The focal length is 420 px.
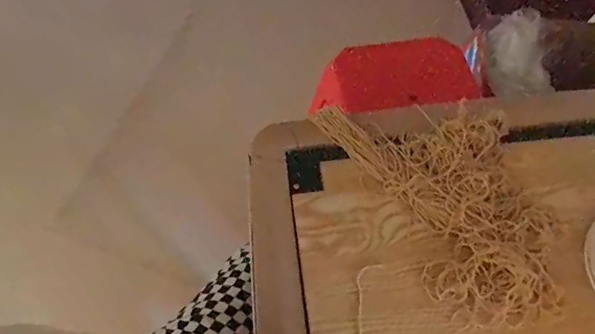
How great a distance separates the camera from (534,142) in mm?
564

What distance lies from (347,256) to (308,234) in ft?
0.176

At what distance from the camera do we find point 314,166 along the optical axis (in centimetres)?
54.2

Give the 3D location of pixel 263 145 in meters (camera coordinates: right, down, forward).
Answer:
(-0.047, -0.029, 0.566)

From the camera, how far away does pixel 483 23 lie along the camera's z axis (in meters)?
0.908

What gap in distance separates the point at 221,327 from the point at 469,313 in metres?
0.341

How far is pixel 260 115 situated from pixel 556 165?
1.377 ft

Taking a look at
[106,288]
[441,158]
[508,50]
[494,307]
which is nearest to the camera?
[494,307]

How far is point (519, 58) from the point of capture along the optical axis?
941 mm

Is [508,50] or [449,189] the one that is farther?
[508,50]

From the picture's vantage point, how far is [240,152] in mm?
660

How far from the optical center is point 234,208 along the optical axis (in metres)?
0.716

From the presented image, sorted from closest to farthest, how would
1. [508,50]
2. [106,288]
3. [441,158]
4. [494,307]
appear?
[494,307] → [441,158] → [106,288] → [508,50]

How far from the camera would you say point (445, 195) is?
495mm

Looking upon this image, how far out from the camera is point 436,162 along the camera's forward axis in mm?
514

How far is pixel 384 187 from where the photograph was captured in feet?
1.704

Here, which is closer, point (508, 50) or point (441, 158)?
point (441, 158)

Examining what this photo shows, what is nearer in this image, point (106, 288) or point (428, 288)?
point (428, 288)

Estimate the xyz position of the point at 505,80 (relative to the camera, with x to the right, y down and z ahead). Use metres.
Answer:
(0.478, -0.198, 0.947)

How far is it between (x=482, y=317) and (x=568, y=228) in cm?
17.3

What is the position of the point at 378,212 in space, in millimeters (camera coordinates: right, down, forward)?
(101, 56, 515)

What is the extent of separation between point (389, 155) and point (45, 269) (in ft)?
1.764

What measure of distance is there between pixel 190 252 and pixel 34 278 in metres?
0.231
